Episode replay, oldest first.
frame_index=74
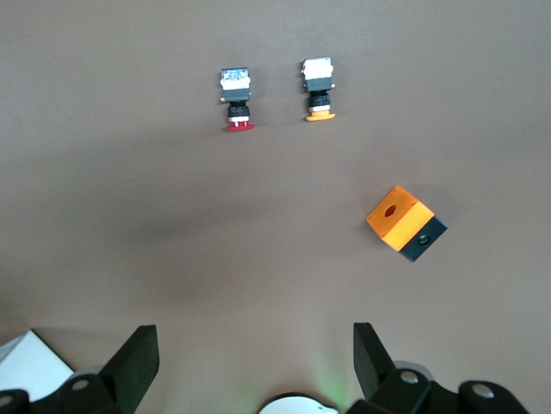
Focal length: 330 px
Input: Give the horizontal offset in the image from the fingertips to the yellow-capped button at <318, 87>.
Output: right 2.6 inches
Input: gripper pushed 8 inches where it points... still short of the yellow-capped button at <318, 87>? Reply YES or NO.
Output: YES
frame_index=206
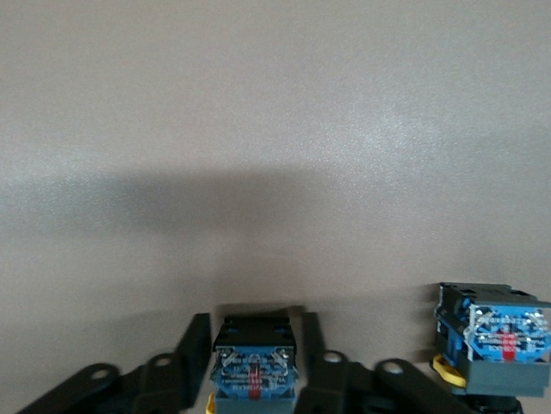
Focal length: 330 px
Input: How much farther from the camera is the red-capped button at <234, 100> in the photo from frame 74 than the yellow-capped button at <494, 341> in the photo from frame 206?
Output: 11.6 inches
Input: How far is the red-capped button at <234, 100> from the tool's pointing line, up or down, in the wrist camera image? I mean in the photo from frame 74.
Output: up 6.5 inches
